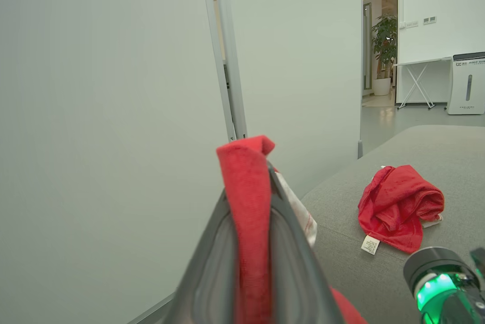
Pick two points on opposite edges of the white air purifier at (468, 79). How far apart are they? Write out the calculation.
Physical span ≈ 62.7 cm
Edges: (465, 113), (472, 53)
Span in the image = √((472 - 465)² + (113 - 53)²) = 60 px
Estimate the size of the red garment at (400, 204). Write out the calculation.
Physical span ≈ 14.8 cm
Edges: (378, 239), (419, 175)
Span in the image = √((419 - 378)² + (239 - 175)²) = 76 px
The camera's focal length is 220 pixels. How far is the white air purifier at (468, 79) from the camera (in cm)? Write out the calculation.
Distance = focal length × physical span / span in the image = 220 × 62.7 / 60 = 229.9 cm
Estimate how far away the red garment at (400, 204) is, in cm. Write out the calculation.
Distance = focal length × physical span / span in the image = 220 × 14.8 / 76 = 42.8 cm
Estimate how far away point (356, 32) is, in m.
1.130
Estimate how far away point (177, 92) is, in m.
0.583
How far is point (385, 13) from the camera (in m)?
3.900
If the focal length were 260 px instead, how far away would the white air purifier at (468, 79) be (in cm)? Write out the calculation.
Distance = focal length × physical span / span in the image = 260 × 62.7 / 60 = 271.7 cm
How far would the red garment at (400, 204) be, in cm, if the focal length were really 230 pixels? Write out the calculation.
Distance = focal length × physical span / span in the image = 230 × 14.8 / 76 = 44.8 cm
